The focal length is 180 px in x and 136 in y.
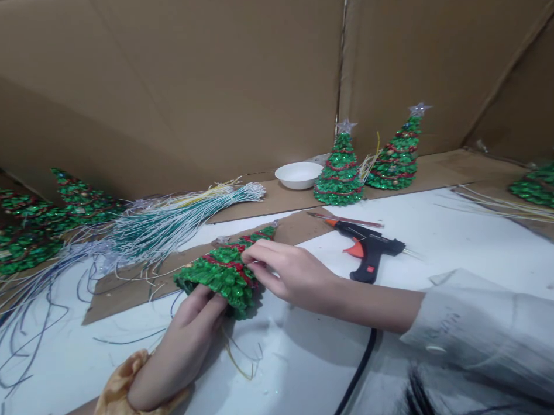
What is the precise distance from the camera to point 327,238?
0.320 m

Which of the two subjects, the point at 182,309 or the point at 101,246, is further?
the point at 101,246

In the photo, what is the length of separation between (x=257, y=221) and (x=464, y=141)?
623 mm

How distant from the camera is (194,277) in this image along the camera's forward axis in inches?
7.28

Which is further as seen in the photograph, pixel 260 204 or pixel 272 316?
pixel 260 204

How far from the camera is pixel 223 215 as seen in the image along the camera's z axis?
41.3 cm

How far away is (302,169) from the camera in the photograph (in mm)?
450

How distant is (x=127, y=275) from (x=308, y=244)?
1.029 ft

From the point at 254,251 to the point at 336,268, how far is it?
14.3cm

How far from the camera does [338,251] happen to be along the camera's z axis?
29.2cm

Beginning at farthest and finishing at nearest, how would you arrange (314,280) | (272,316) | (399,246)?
(399,246), (272,316), (314,280)

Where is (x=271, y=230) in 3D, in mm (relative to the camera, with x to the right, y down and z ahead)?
(-9, 52, 317)

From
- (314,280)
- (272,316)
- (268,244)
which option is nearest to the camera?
(314,280)

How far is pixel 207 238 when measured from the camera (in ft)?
1.170

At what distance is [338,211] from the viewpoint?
0.374 metres

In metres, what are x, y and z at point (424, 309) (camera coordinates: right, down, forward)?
(0.123, 0.114, 0.160)

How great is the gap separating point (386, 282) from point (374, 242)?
2.71 inches

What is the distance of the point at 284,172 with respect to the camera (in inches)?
17.74

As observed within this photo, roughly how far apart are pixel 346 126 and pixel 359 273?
283mm

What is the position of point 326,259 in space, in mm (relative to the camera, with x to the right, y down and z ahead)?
(74, 104, 282)

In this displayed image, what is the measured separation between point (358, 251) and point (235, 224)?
23.4 centimetres

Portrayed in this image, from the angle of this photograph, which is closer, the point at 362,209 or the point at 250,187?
the point at 362,209

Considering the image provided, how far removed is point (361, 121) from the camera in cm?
42.8
